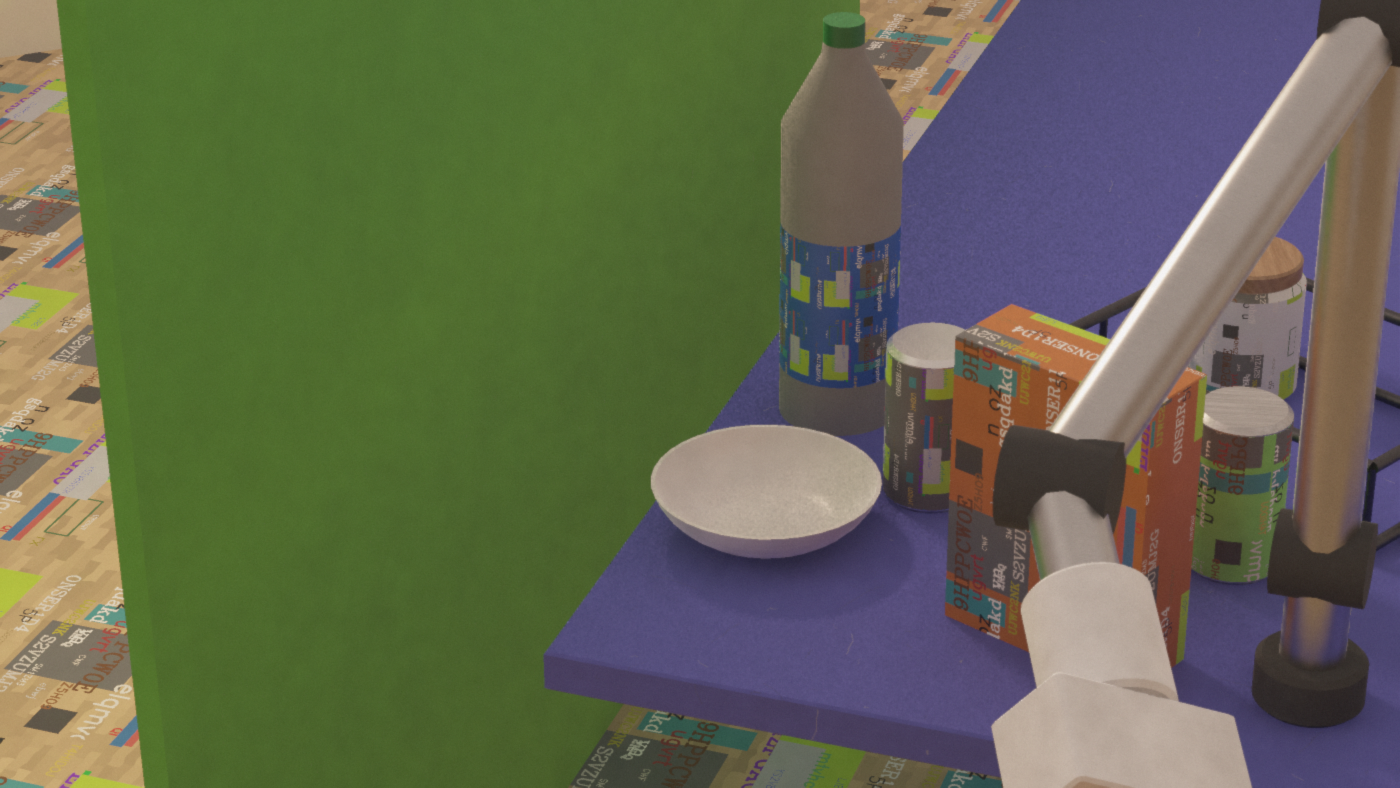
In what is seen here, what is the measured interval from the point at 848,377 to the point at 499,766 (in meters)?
0.727

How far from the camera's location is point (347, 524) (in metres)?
2.378

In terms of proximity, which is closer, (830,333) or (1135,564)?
(1135,564)

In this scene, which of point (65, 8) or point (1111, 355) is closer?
point (1111, 355)

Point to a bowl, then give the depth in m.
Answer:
(766, 489), 2.171 m

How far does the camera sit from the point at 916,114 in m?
4.477

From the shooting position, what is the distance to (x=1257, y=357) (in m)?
2.257

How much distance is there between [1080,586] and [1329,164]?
367mm

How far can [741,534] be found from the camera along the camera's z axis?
6.952ft

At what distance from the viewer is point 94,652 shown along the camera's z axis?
3.208 meters

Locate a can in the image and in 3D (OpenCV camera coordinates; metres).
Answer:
(1240, 483), at (0.359, 0.060, 2.022)

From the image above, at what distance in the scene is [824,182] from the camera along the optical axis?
7.078 ft

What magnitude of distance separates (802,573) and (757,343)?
130.7 cm

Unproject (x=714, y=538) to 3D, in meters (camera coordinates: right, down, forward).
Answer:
(0.010, 0.098, 2.058)

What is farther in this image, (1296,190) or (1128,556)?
(1128,556)

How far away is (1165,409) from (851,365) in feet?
1.338

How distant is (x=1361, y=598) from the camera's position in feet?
6.121

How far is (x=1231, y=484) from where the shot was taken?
2.024 meters

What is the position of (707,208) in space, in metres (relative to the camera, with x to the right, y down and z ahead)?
(0.008, -0.191, 3.127)
